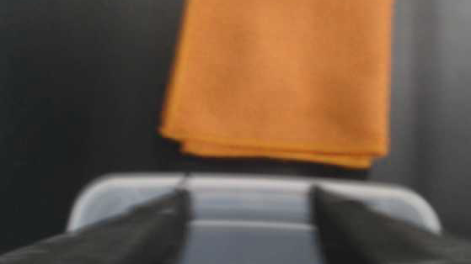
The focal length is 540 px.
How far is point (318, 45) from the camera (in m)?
0.376
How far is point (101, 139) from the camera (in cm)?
37.4
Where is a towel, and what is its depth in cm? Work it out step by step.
Location: (283, 70)
Endpoints: (174, 66), (389, 73)
Apparent span = √((389 − 174)² + (73 − 66)²) = 215 px
True span ≈ 15.1 cm
Distance = focal length × true span ÷ apparent span = 540 × 15.1 ÷ 215 = 37.9 cm
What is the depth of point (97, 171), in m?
0.368
